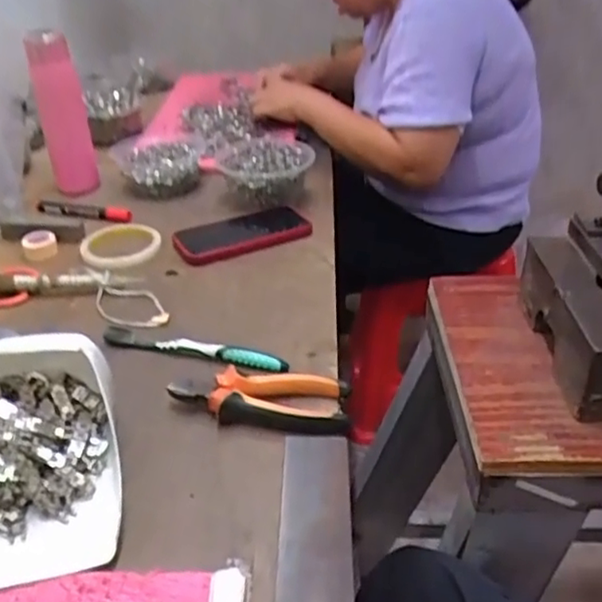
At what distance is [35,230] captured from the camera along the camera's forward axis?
0.81 meters

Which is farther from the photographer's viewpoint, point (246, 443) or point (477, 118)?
point (477, 118)

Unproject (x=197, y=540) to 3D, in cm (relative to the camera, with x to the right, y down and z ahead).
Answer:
(-7.1, 16.3, 43.5)

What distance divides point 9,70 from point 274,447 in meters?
0.66

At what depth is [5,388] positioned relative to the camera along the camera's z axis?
0.49 m

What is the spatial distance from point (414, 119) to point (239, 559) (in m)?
0.80

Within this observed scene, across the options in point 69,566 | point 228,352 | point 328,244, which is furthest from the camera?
point 328,244

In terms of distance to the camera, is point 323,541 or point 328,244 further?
point 328,244

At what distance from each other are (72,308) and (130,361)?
117mm

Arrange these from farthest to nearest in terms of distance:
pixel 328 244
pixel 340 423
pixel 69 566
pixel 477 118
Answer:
pixel 477 118, pixel 328 244, pixel 340 423, pixel 69 566

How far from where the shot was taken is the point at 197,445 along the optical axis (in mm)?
518

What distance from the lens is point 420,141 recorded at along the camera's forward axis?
41.38 inches

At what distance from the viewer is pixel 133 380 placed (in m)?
0.60

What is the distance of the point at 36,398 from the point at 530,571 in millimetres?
481

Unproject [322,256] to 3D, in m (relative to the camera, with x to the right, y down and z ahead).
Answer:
(0.025, -0.054, 0.767)

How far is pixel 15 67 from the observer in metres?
0.85

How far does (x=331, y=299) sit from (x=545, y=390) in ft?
0.77

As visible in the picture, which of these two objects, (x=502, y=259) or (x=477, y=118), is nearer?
(x=477, y=118)

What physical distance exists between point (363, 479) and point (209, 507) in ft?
1.81

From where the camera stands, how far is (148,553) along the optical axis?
1.389 feet

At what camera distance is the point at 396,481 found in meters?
0.98

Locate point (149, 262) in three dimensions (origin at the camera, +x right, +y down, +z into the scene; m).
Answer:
(-0.181, -0.046, 0.762)

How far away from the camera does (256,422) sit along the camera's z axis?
1.711 feet
